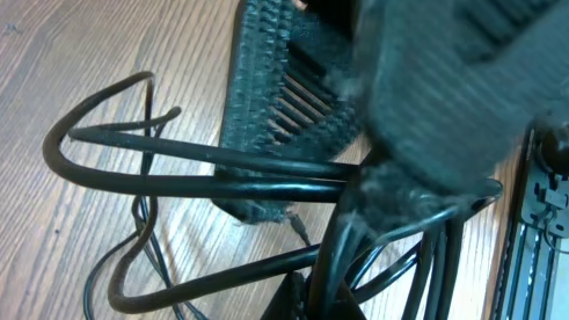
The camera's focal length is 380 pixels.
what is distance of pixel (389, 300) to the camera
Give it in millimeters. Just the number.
403
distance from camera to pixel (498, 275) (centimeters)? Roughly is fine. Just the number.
42
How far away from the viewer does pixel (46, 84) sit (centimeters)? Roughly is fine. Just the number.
43
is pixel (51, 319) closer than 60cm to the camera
yes
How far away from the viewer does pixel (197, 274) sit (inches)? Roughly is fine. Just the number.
15
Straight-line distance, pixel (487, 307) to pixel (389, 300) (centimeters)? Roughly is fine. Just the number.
12
